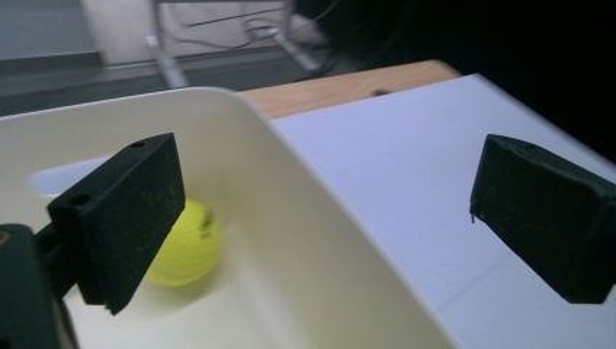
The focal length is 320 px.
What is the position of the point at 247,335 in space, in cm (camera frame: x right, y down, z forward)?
(-4.7, 12.4, 24.3)

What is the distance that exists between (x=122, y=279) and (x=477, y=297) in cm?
33.3

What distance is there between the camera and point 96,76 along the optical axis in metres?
1.493

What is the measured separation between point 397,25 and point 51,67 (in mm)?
1660

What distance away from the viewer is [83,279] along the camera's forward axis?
6.3 cm

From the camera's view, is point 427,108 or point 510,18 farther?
point 510,18

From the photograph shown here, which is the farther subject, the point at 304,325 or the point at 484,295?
the point at 484,295

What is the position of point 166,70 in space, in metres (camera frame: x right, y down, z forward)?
(-0.707, -0.520, 1.567)

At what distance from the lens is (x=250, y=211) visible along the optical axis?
0.259 metres

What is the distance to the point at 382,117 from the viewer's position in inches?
19.24

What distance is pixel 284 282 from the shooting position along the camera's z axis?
24.8cm

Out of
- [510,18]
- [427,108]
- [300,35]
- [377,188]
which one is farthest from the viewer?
[300,35]

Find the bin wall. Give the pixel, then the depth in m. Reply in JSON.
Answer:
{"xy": [291, 218], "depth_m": 0.210}

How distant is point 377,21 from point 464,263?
171.6 cm

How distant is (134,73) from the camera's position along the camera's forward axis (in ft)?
5.159

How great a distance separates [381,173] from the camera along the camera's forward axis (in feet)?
1.308

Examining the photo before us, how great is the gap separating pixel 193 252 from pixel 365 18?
188.1cm

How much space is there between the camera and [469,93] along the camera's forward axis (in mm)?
619
